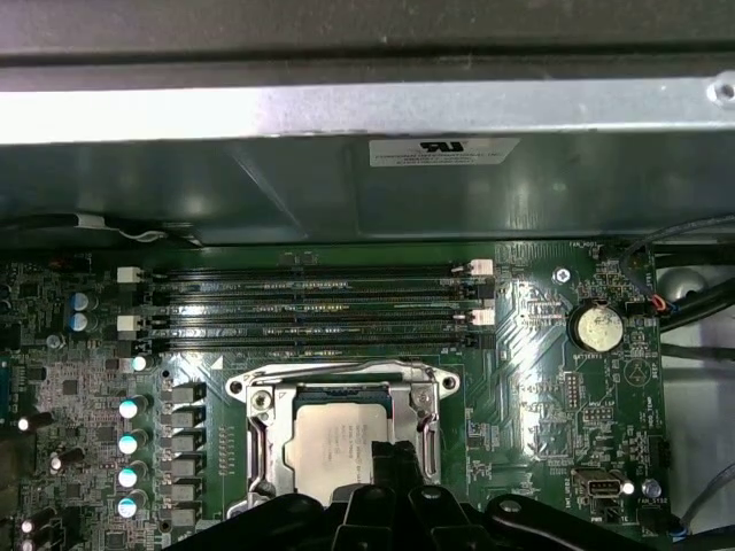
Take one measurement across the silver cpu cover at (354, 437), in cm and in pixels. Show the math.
Physical span: about 8.1 cm
Endpoints: (248, 439), (437, 436)
Span in pixels = sqrt((437 - 248)^2 + (439 - 436)^2) = 189 px
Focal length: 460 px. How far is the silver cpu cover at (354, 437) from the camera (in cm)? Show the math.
Depth = focal length * physical span / span in pixels = 460 * 8.1 / 189 = 19.7 cm
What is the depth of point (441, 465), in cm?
19.9
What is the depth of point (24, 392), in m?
0.20
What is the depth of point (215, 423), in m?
0.20
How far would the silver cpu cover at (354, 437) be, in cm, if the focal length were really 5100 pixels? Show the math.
Depth = focal length * physical span / span in pixels = 5100 * 8.1 / 189 = 218.6 cm
